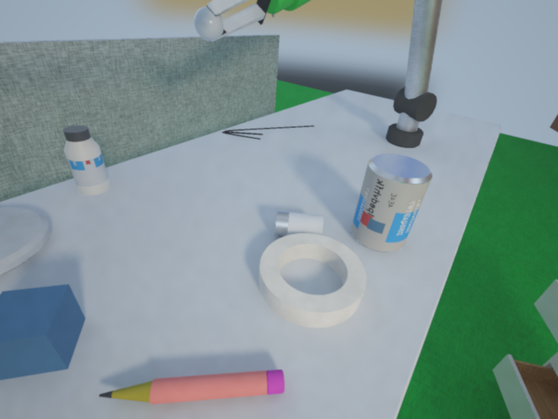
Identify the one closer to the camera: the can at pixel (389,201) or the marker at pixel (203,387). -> The closer one is the marker.
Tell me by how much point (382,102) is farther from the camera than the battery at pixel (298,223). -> Around 0.664 m, I think.
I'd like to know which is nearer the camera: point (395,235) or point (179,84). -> The closer one is point (395,235).
